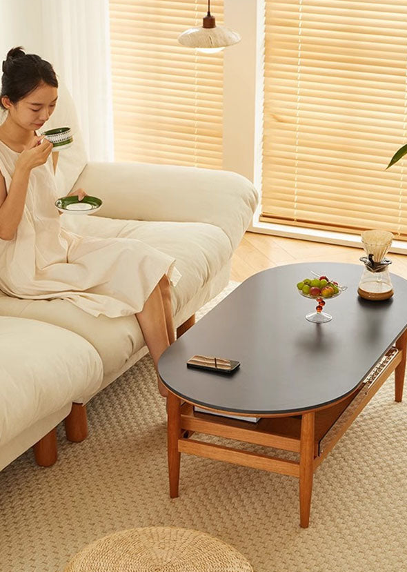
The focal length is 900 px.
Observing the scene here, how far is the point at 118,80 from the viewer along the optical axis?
4.95 metres

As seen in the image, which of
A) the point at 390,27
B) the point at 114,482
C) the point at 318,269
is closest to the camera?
the point at 114,482

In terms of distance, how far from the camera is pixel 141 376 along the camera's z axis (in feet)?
10.9

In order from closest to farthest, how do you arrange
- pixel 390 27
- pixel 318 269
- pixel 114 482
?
pixel 114 482 < pixel 318 269 < pixel 390 27

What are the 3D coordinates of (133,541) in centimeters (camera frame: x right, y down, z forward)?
(-16, 58, 205)

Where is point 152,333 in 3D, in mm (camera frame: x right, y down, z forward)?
(-164, 154, 2896)

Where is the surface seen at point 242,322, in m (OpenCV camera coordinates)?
(0.12, 0.11, 2.78)

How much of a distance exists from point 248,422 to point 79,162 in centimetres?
169

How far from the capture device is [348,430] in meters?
2.96

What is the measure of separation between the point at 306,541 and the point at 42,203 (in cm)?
142

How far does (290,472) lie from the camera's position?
242 cm

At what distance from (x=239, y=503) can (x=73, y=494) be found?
1.60 ft

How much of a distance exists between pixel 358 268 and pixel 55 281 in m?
1.09

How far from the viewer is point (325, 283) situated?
278cm

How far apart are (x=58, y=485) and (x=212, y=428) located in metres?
0.54

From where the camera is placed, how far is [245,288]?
3.07 meters

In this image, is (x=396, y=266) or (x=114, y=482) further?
(x=396, y=266)

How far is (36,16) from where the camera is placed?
4662 mm

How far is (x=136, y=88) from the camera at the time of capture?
4.91 metres

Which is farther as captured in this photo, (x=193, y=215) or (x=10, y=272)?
(x=193, y=215)

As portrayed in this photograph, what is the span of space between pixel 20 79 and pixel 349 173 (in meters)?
2.21

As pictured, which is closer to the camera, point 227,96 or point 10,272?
point 10,272

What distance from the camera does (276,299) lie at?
298 centimetres
